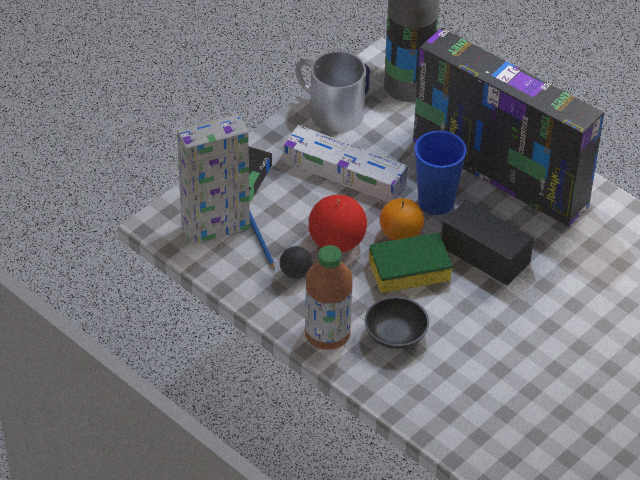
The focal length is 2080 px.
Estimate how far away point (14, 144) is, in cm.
406.9
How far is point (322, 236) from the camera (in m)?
2.919
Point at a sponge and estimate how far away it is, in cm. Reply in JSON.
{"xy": [410, 262], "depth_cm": 291.0}
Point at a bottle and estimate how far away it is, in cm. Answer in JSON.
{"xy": [328, 300], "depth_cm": 276.7}
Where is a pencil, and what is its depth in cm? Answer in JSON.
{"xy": [261, 241], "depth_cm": 296.7}
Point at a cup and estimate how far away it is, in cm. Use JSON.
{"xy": [438, 170], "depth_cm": 293.4}
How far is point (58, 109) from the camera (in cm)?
413.7
